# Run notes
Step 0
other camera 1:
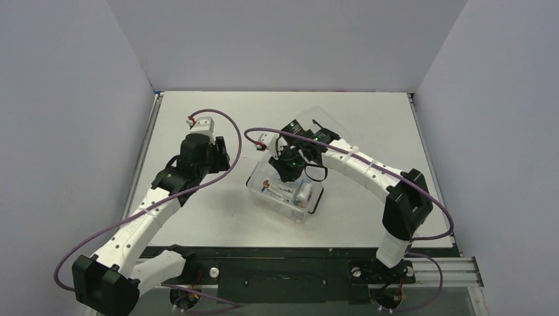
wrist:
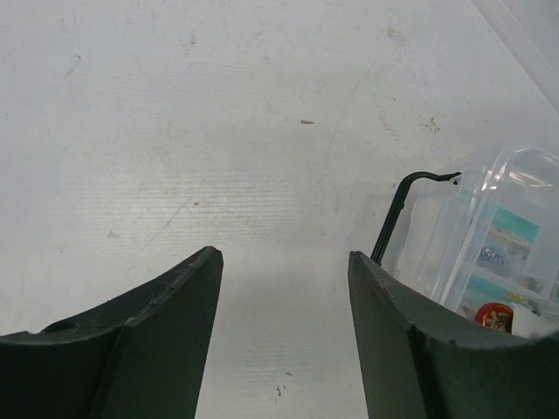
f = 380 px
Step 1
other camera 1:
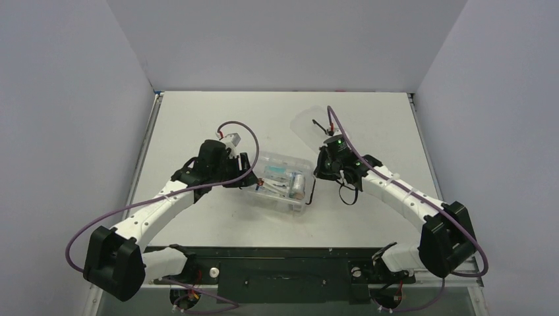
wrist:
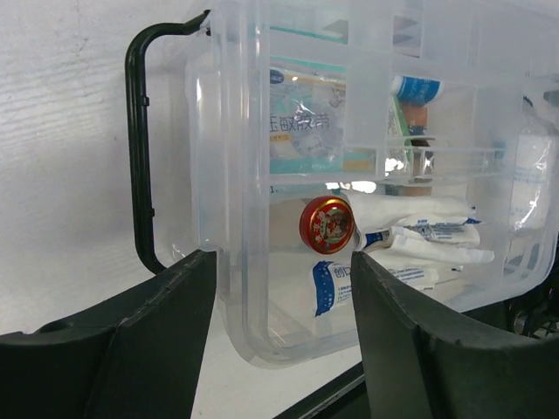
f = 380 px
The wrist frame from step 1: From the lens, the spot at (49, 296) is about 22 centimetres away.
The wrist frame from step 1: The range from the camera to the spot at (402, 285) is 10 centimetres.
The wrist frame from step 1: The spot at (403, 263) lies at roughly 19 centimetres from the camera.
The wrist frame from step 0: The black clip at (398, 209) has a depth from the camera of 35 centimetres.
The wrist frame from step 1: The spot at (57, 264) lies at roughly 22 centimetres from the camera.
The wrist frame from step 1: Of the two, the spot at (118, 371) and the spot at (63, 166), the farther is the spot at (63, 166).
